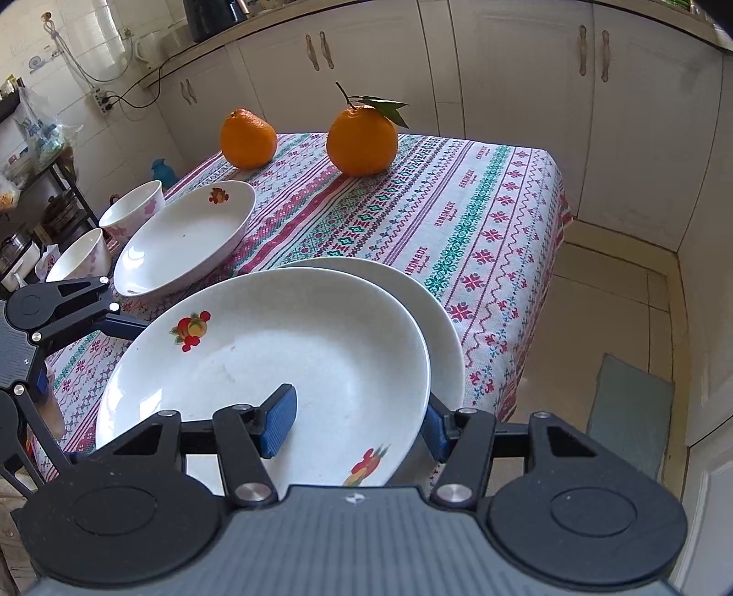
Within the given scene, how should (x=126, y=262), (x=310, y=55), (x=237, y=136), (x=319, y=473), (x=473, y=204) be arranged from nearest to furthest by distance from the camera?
(x=319, y=473)
(x=473, y=204)
(x=126, y=262)
(x=237, y=136)
(x=310, y=55)

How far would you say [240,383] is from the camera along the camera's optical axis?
171 millimetres

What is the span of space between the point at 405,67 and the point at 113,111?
5.076 feet

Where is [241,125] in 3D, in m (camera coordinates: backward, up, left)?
(-0.397, 0.258, 0.155)

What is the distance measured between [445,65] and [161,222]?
85.1cm

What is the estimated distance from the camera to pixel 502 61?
2.125 feet

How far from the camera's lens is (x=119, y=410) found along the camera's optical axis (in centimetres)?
14.0

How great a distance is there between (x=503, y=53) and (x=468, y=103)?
0.658ft

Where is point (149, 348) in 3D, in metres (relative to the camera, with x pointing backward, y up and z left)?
(-0.166, -0.019, 0.115)

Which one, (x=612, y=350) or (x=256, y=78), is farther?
(x=256, y=78)

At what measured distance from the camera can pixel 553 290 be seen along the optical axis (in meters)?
0.859

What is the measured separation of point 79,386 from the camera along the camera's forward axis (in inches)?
9.94

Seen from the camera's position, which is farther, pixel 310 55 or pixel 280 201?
pixel 310 55

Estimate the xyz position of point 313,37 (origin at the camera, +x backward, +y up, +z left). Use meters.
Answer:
(-0.840, 0.908, 0.137)

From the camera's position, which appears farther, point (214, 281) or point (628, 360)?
point (628, 360)

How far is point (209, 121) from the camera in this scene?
54.76 inches

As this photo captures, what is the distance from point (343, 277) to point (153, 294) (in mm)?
196

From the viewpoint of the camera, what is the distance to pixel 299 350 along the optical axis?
0.179 m

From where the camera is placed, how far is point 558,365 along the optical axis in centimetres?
72.5

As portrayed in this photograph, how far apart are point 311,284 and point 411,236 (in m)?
0.129

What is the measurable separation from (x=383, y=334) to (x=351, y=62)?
1.082 m

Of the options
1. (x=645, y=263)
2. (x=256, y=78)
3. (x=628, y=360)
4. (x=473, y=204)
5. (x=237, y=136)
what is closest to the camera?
(x=473, y=204)

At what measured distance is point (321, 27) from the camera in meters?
0.798
